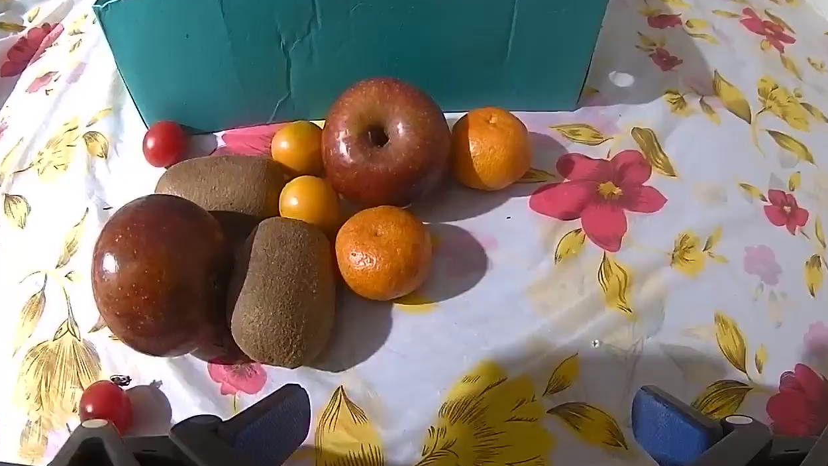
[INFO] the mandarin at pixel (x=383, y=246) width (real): 4.2 centimetres
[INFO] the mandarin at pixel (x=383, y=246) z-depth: 21.0 centimetres
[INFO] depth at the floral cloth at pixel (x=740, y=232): 27.5 centimetres
